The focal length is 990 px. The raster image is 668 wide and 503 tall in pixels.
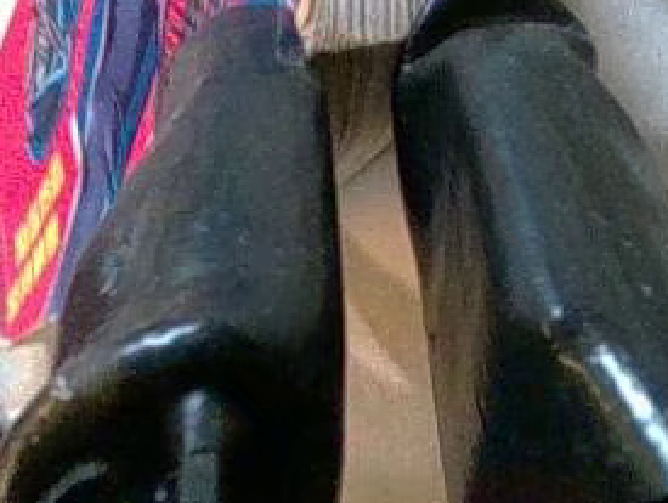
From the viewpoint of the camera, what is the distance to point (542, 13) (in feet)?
0.281

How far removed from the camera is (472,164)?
0.227 feet

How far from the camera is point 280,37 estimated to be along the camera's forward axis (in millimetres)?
79

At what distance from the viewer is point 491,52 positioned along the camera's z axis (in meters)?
0.078

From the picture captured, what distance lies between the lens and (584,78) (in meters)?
0.079

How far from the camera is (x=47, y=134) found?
0.586 feet

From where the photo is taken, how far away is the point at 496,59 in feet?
0.251
